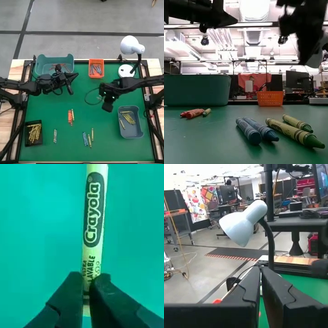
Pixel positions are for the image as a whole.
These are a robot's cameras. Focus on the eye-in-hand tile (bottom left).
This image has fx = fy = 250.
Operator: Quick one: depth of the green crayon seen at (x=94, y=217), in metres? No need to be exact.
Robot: Roughly 0.09 m from the viewpoint.
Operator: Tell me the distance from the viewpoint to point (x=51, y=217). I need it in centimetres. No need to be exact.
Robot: Estimated at 22 cm.
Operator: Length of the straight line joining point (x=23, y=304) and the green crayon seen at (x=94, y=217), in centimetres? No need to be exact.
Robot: approx 16 cm
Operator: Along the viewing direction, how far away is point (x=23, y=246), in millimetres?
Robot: Depth: 222 mm.
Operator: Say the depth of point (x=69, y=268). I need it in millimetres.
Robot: Around 220 mm.
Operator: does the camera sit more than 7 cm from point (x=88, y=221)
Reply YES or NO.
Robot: YES
